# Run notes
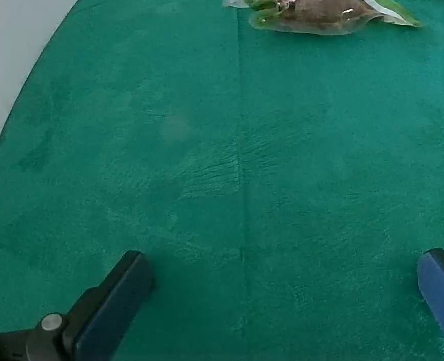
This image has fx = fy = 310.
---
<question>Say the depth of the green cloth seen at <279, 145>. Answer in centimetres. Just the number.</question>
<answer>13.8</answer>
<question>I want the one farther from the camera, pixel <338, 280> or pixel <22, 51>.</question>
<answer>pixel <22, 51></answer>
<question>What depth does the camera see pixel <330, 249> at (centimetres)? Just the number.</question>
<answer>11.2</answer>
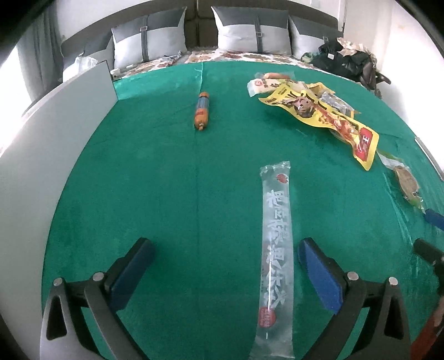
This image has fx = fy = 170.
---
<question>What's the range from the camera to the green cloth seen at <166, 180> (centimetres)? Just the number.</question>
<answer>14.6</answer>
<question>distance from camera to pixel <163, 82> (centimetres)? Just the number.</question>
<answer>30.3</answer>
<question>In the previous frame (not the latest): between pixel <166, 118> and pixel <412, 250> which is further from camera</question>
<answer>pixel <166, 118></answer>
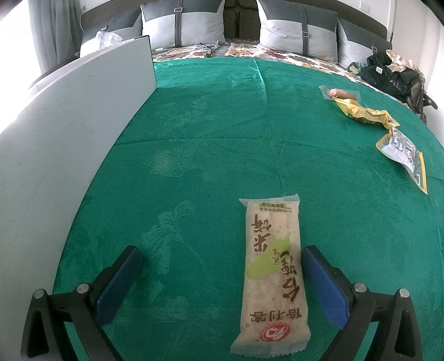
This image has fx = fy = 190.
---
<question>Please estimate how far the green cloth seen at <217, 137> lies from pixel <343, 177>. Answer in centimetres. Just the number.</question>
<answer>12.7</answer>
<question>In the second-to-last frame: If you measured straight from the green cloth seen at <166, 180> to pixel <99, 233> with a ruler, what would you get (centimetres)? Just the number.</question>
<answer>7.8</answer>
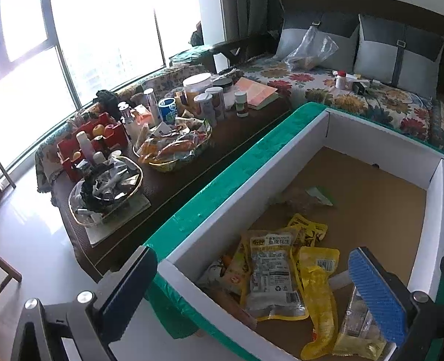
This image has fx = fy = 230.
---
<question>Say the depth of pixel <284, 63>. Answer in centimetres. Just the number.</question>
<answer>129.3</answer>
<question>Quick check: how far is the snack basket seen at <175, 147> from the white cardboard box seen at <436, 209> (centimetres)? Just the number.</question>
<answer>62.7</answer>
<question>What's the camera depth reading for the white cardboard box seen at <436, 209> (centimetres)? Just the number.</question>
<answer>25.6</answer>
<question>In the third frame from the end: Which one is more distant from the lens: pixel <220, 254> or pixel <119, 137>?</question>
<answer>pixel <119, 137></answer>
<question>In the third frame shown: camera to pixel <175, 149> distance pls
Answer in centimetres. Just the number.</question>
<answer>16.9</answer>
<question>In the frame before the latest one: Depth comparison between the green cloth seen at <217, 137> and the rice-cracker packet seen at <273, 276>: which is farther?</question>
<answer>green cloth</answer>
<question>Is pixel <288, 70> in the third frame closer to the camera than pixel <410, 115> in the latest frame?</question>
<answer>Yep</answer>
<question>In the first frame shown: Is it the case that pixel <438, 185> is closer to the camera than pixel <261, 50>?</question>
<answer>Yep</answer>
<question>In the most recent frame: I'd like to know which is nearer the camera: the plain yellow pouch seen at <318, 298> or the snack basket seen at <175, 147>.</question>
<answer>plain yellow pouch</answer>
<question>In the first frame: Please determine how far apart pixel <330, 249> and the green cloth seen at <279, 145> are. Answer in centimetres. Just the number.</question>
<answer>5.2</answer>
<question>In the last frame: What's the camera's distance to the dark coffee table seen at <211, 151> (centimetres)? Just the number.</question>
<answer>70.7</answer>
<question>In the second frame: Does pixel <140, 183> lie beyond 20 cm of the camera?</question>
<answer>Nope</answer>
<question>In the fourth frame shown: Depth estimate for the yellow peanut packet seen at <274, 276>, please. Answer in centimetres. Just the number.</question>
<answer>28.5</answer>
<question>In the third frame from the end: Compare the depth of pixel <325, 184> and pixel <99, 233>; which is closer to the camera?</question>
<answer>pixel <99, 233></answer>
